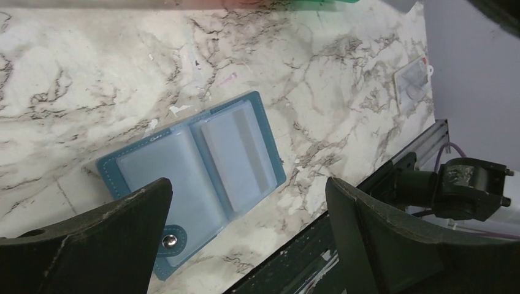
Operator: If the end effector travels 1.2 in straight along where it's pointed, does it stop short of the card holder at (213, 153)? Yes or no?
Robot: Yes
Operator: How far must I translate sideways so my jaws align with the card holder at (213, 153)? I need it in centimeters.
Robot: My estimate is 3.4 cm to the left.
